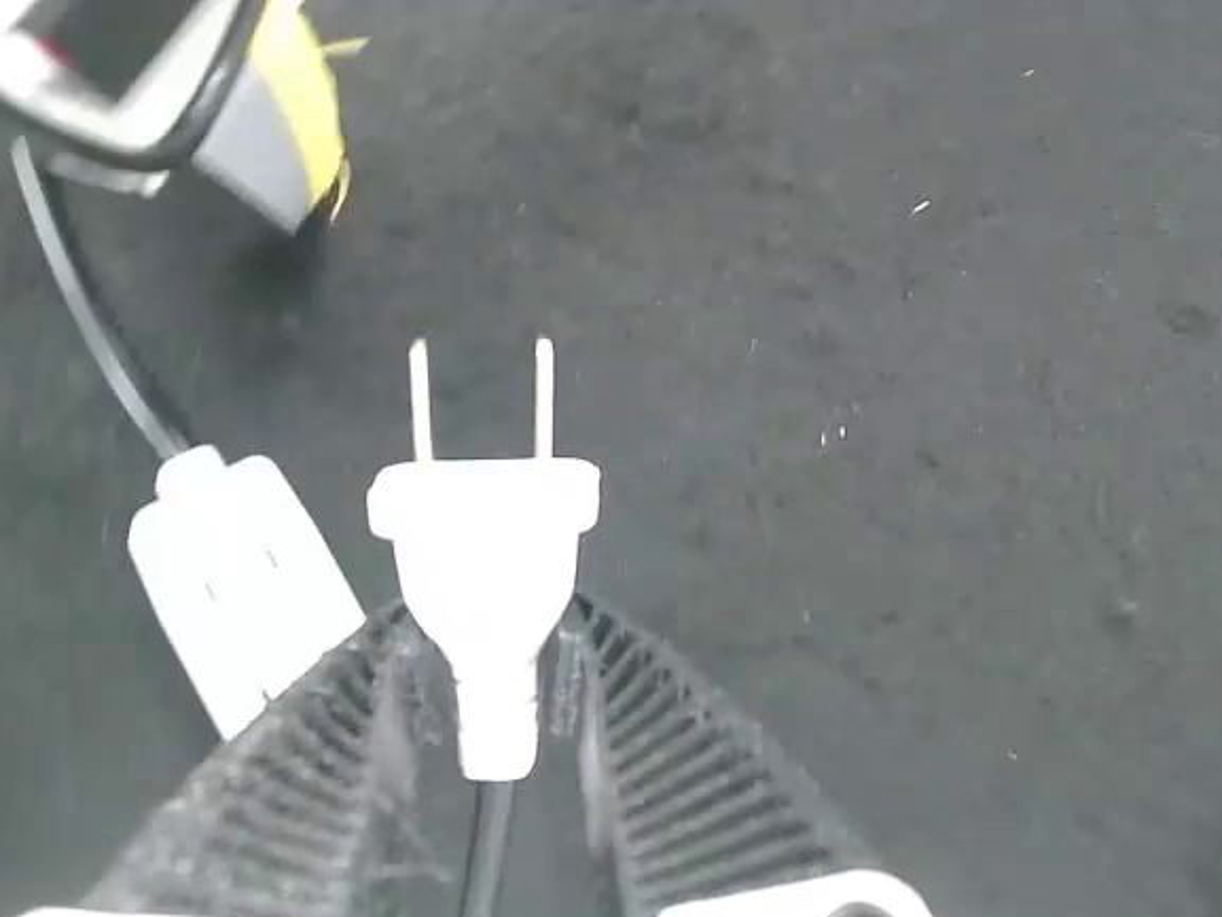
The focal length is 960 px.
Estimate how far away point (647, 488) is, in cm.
21.3
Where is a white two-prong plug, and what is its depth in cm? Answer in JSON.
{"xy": [481, 551], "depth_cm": 10.6}
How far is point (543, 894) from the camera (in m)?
0.192
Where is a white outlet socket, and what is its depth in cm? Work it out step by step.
Location: (238, 583)
Endpoints: (160, 618), (317, 531)
Apparent size = √((317 - 160)² + (618 - 531)²) = 179 px
Actual size ≈ 3.3 cm
Distance = focal length × actual size / apparent size = 960 × 3.3 / 179 = 17.7 cm
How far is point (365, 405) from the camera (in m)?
0.203
